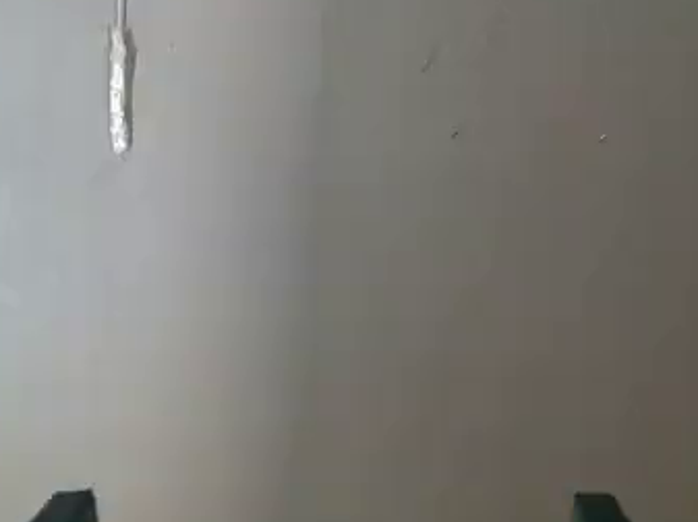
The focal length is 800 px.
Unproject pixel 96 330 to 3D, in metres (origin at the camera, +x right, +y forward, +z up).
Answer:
(-0.202, 0.655, -0.055)

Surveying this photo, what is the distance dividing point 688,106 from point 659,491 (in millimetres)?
318

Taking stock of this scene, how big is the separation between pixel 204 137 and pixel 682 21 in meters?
0.373

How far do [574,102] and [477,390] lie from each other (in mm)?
241

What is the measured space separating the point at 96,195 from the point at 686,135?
0.459 meters

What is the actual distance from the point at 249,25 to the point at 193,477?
369 millimetres

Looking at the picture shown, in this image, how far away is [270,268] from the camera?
63.8 centimetres

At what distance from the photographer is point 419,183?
0.617 meters

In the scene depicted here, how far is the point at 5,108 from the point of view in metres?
0.619

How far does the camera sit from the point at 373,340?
2.123ft

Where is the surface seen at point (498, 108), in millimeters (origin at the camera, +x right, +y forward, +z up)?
(114, 602, 116)

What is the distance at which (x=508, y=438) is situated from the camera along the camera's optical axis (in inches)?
25.98

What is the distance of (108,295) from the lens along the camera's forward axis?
649mm

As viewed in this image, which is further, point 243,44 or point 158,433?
point 158,433

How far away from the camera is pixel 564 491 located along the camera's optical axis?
66.8 cm

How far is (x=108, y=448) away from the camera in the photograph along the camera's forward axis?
67.8 centimetres

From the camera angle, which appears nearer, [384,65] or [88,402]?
[384,65]

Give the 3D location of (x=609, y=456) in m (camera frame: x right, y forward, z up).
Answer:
(0.216, 0.660, -0.161)

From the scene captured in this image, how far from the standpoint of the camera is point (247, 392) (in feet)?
2.170

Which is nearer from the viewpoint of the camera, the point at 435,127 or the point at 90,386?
the point at 435,127

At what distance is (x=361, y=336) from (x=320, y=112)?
180mm
